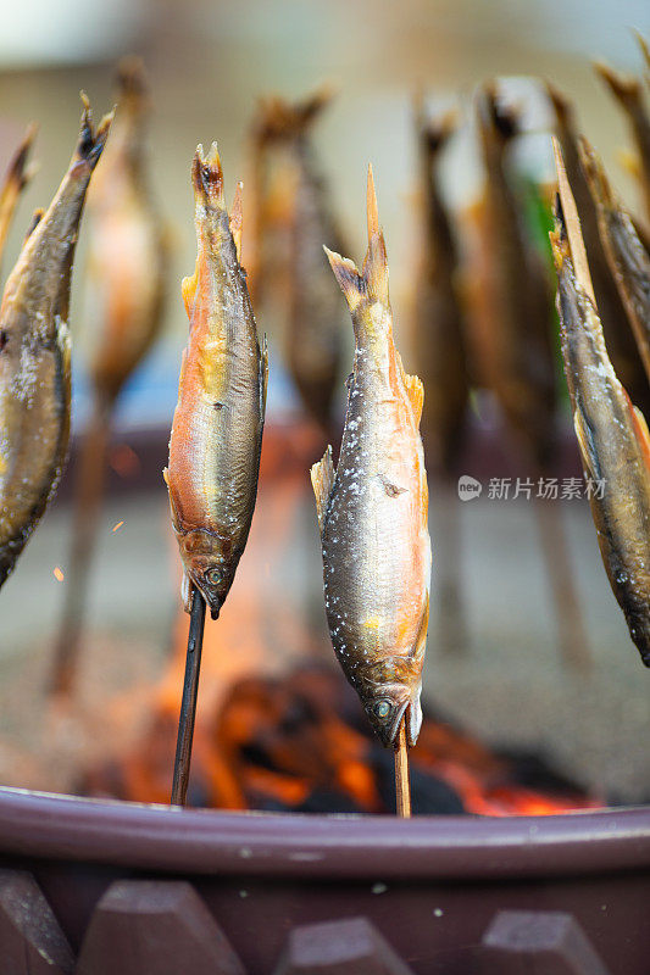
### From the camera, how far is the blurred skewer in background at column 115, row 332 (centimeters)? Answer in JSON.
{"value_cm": 75.8}

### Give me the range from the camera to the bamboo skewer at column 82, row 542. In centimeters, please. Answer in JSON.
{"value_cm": 86.3}

